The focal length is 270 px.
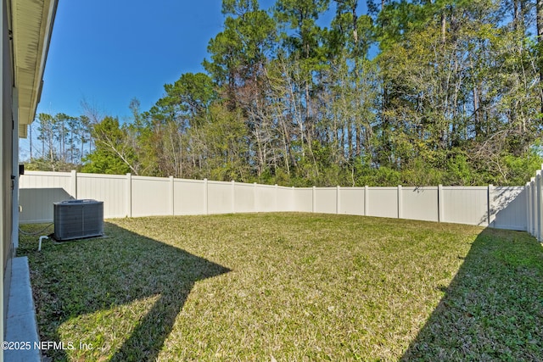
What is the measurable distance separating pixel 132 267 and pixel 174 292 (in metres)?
1.06

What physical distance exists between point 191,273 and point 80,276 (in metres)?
1.19

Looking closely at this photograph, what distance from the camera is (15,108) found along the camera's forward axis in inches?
138

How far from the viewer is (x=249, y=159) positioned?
18188 mm

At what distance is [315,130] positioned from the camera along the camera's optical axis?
17578 mm

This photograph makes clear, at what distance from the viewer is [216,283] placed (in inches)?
118

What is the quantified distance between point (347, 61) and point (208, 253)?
1527 centimetres

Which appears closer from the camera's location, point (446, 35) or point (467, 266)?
point (467, 266)

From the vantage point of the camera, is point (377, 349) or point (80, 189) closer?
point (377, 349)

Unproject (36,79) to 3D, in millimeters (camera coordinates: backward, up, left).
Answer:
(-3562, 1359, 3143)

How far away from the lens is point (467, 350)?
184 centimetres

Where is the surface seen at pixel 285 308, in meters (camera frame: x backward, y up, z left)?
(-2.44, -1.17, -0.13)

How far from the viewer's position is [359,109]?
582 inches

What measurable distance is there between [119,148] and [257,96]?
9.85 metres

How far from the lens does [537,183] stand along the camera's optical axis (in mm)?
5234

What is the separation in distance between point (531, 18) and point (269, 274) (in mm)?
15517

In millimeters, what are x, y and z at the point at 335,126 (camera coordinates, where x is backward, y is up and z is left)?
(-15836, 3223, -3802)

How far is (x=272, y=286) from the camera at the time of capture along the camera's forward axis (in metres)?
2.97

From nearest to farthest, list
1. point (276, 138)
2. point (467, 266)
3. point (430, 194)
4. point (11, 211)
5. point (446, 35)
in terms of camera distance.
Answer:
1. point (11, 211)
2. point (467, 266)
3. point (430, 194)
4. point (446, 35)
5. point (276, 138)

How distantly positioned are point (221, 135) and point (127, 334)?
660 inches

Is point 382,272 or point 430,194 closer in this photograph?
point 382,272

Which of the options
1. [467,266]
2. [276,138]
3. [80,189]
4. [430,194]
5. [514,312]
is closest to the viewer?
[514,312]

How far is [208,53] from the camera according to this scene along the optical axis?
20.1m
